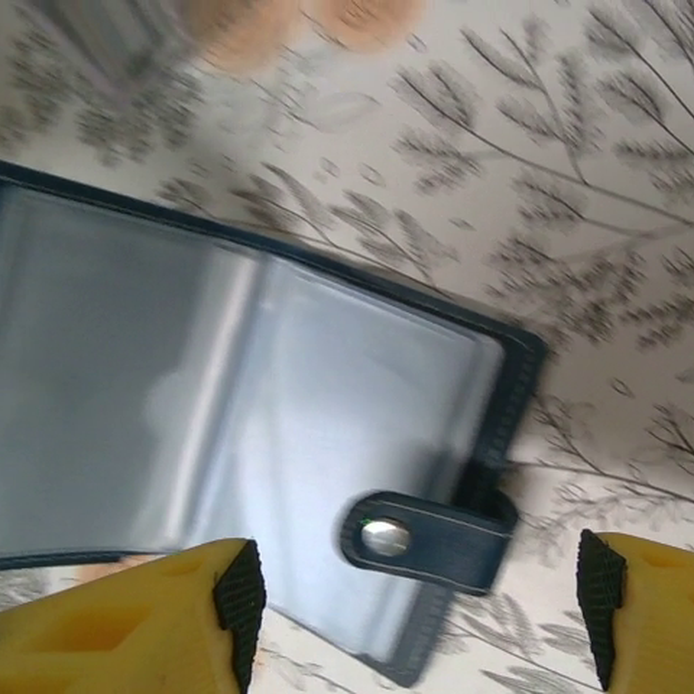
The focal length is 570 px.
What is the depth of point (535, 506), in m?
0.148
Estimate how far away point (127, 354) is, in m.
0.148
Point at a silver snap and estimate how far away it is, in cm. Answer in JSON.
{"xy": [385, 538], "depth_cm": 13.3}
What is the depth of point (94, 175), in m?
0.187
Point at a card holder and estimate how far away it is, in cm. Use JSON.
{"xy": [236, 376], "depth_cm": 17.4}
